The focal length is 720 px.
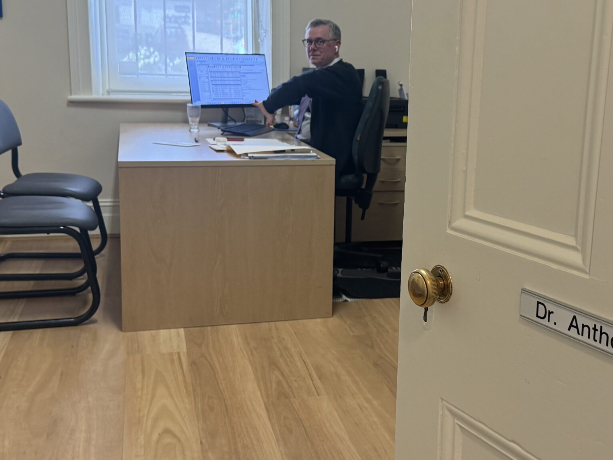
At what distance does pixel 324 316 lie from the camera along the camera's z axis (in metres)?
3.08

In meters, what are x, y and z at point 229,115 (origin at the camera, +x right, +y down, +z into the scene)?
(-0.44, -0.66, 4.13)

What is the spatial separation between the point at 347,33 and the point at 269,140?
4.33 feet

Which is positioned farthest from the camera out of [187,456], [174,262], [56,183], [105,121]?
[105,121]

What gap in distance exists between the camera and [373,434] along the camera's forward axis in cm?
212

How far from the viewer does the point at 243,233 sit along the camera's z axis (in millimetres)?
2916

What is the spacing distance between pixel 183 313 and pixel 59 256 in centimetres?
116

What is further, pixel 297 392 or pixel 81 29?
pixel 81 29

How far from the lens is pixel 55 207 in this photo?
3.01m

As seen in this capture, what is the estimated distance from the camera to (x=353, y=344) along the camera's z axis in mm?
2788

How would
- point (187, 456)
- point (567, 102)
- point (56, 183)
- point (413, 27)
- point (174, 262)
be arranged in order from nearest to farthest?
1. point (567, 102)
2. point (413, 27)
3. point (187, 456)
4. point (174, 262)
5. point (56, 183)

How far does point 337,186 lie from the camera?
3572mm

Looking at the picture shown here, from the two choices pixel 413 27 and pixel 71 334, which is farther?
pixel 71 334

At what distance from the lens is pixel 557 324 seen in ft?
2.35

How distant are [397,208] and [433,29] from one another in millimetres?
3339

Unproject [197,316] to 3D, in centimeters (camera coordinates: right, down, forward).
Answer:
(-44, 34, 295)

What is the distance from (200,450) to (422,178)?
4.58 feet

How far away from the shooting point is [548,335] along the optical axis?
0.73 metres

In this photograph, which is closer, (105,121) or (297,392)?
(297,392)

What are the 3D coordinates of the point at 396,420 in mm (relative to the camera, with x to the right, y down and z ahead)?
(131, 274, 1050)

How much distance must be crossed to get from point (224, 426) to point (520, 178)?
1.62m

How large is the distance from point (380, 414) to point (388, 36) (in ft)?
9.15

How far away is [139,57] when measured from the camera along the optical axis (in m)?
4.27
